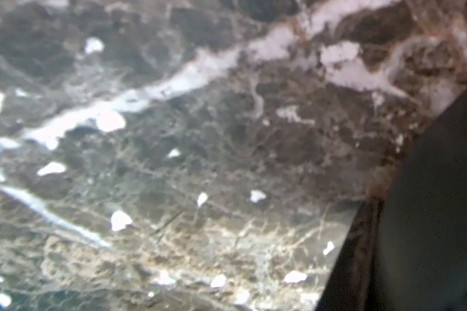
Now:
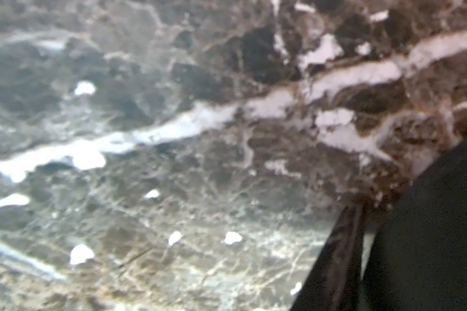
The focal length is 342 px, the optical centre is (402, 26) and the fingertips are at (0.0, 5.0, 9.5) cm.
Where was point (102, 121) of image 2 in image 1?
[115, 79]
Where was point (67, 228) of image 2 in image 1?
[103, 194]
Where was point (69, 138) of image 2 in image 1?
[89, 100]
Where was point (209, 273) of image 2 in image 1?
[240, 235]
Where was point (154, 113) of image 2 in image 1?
[161, 66]
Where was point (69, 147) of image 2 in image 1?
[90, 110]
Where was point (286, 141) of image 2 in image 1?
[293, 85]
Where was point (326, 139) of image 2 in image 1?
[334, 78]
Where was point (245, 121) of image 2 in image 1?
[249, 65]
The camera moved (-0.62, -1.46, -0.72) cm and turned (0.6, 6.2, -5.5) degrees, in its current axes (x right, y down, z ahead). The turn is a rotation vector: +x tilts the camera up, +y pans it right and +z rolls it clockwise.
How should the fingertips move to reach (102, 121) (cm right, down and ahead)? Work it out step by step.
Same point in image 1: (115, 79)
Lens distortion: small
Without the rotation = (115, 79) rotated by (-0.6, -6.2, 5.5) degrees = (40, 56)
Parallax in y = 56 − 121 = -65 px
Pixels from centre = 56 − 26 = 30 px
Depth = (focal length × move down − pixels from centre × move ahead) / parallax = (342 × (-1.46) − 30 × (-0.72)) / (-65) = (-499.32 − (-21.6)) / (-65) = -477.72 / (-65) = 7.3 cm
Right of the camera = (x − centre x) × depth / focal length = (102 − 402) × 7.3 / 342 = -6.4 cm
Down from the camera = (y − centre y) × depth / focal length = (121 − 26) × 7.3 / 342 = 2.0 cm
Offset = (right, down, depth) − fingertips = (-6.4, 2.0, 7.3) − (0.0, 5.0, 9.5) = (-6.4, -3.0, -2.2) cm
Between the fingers? no
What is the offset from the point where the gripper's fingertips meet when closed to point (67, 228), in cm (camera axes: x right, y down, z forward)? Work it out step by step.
Same point in image 1: (103, 194)
Lens distortion: small
Without the rotation = (103, 194) rotated by (-0.6, -6.2, 5.5) degrees = (11, 183)
Parallax in x = 11 − 67 = -56 px
Pixels from centre = 11 − 402 = -391 px
Depth = (focal length × move right − pixels from centre × move ahead) / parallax = (342 × (-0.62) − (-391) × (-0.72)) / (-56) = (-212.04 − 281.52) / (-56) = -493.56 / (-56) = 8.8 cm
Right of the camera ≈ -8.7 cm
Down from the camera ≈ 4.9 cm
Offset = (right, down, depth) − fingertips = (-8.7, 4.9, 8.8) − (0.0, 5.0, 9.5) = (-8.7, -0.1, -0.7) cm
Between the fingers? no
